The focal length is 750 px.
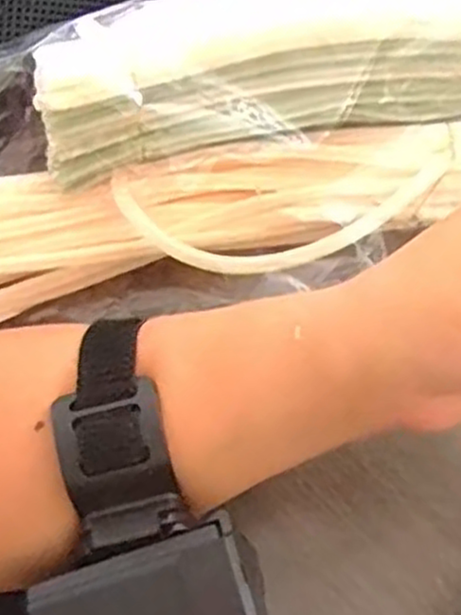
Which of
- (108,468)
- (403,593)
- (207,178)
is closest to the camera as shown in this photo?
(108,468)

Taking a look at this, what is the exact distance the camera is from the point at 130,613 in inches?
9.34

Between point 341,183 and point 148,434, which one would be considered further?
point 341,183

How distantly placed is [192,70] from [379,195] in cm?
10.8

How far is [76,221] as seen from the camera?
335 millimetres

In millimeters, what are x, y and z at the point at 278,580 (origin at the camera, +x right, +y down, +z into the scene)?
(19, 107, 304)

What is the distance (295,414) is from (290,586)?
9.1 centimetres

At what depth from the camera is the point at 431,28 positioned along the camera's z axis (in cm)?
33.3

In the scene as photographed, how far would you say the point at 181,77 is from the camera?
30.4cm

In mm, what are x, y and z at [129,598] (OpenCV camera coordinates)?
(-32, 91, 239)

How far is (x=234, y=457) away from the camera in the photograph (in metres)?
0.258

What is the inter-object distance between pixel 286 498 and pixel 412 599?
6.1cm

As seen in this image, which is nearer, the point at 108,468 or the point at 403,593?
the point at 108,468

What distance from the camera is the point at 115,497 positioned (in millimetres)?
251

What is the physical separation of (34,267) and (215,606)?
0.568 ft

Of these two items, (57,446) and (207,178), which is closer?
(57,446)

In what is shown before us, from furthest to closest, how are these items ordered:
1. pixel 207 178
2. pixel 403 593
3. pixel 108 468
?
pixel 207 178
pixel 403 593
pixel 108 468

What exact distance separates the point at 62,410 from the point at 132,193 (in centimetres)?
11.8

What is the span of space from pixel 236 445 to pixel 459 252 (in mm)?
95

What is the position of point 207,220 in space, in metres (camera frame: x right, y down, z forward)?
(-0.011, -0.040, 0.348)

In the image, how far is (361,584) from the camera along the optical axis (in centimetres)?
30.8

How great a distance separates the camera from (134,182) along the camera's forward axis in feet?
1.088

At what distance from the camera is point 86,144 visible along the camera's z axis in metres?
0.307
